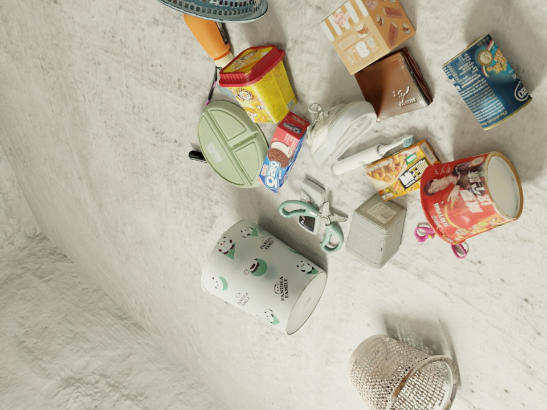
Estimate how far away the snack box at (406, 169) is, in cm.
95.2
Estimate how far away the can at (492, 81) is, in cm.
72.2
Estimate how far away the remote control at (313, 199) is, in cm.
121.2
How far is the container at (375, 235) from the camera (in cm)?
104.7
